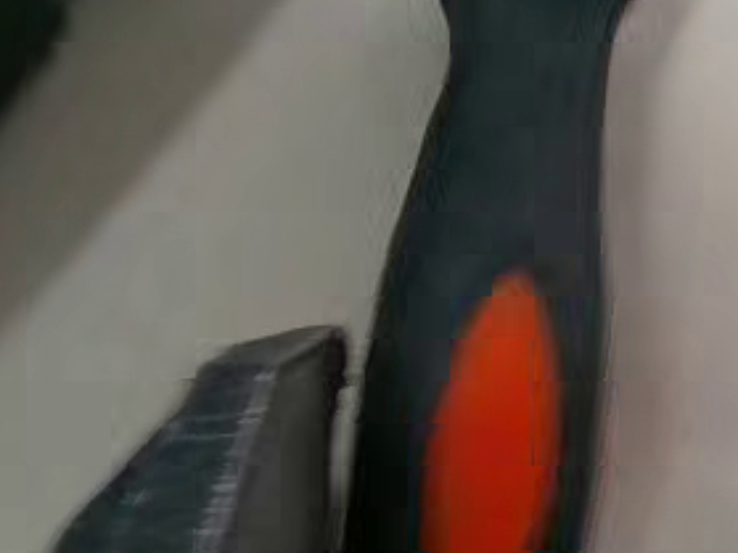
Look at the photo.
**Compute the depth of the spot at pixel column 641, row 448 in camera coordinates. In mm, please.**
Looks like 114 millimetres.

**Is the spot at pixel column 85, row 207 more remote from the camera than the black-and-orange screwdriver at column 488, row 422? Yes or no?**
yes

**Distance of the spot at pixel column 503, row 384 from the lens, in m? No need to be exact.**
The camera is 0.10 metres from the spot at pixel column 503, row 384.

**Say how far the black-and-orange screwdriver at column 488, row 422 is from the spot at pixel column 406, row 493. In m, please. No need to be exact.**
roughly 0.01 metres

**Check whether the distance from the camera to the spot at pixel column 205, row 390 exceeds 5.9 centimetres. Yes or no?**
yes

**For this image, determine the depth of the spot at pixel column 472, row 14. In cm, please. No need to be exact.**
Estimated at 12 centimetres.

